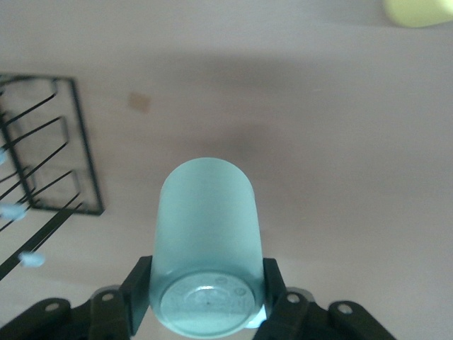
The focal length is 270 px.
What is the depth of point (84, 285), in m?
0.577
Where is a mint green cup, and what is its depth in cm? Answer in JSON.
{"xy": [207, 283], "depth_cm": 11.9}
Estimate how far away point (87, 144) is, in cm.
41.5
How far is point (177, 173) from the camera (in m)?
0.180
